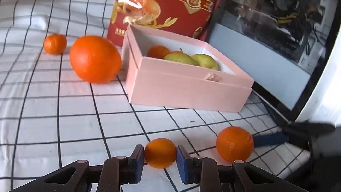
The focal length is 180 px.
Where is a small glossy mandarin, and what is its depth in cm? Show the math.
Position in the image: (159, 153)
Opposite edges: (160, 138), (160, 169)
Size in pixels = 169 - 138 = 31 px
Actual size ≈ 2.6 cm
Distance from the camera = focal length * actual size / size in pixels = 180 * 2.6 / 31 = 15.1 cm
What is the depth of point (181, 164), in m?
0.119
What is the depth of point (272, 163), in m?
0.215
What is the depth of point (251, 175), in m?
0.075
